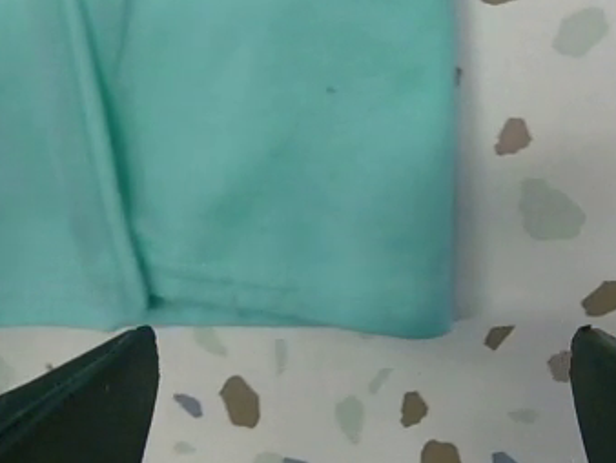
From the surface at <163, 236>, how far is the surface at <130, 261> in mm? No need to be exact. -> 14 millimetres
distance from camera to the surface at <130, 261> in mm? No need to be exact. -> 237 millimetres
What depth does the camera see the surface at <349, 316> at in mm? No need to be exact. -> 212 millimetres
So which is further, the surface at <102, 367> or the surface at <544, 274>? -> The surface at <544, 274>
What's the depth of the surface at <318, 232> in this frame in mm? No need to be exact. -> 215 millimetres
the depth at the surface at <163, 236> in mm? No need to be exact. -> 235 millimetres
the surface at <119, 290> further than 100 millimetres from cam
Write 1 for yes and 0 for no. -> 1
